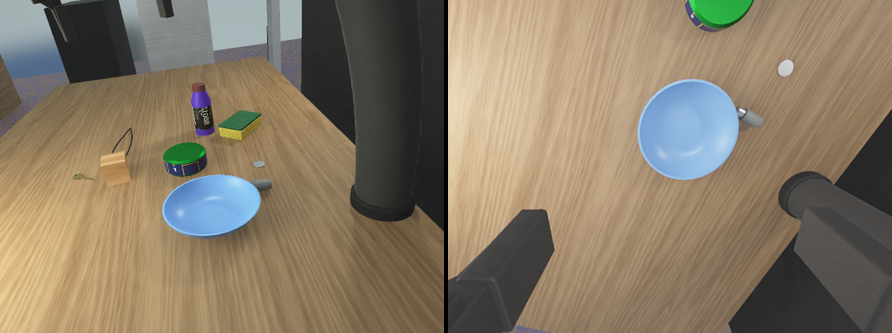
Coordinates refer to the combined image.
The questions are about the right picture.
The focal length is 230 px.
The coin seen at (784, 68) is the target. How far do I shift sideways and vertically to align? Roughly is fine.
Right: 19 cm and up: 7 cm

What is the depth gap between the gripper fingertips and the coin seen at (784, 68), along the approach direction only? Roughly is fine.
Approx. 30 cm

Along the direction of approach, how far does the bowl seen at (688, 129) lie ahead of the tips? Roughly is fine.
Approx. 29 cm

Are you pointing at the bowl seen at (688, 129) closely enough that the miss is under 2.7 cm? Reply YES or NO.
NO

